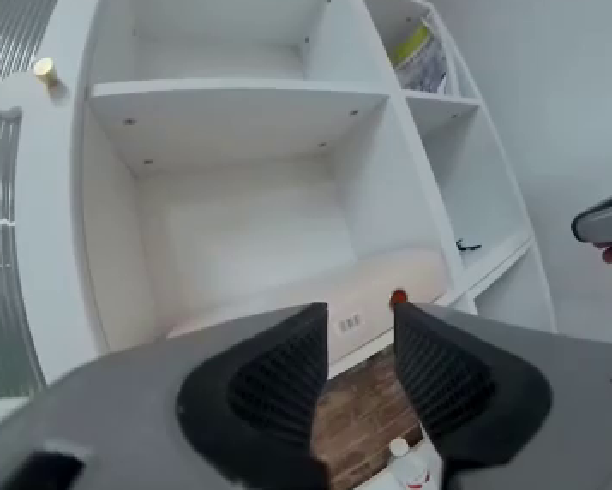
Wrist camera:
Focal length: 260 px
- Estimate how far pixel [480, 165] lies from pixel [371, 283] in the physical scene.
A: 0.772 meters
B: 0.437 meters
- B: 0.437 meters
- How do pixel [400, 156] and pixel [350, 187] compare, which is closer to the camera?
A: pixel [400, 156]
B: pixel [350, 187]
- A: pixel [400, 156]
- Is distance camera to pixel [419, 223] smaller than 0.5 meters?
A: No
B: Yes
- B: Yes
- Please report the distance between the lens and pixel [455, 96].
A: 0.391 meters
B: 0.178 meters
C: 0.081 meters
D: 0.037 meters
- A: 0.391 meters
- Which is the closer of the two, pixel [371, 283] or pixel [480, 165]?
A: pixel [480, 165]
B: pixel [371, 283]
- B: pixel [371, 283]
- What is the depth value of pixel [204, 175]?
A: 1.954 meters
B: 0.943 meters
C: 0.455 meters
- C: 0.455 meters
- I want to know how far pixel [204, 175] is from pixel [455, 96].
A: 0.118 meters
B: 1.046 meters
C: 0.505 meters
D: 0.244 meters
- C: 0.505 meters
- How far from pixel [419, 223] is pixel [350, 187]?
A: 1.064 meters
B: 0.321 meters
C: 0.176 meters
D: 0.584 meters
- C: 0.176 meters
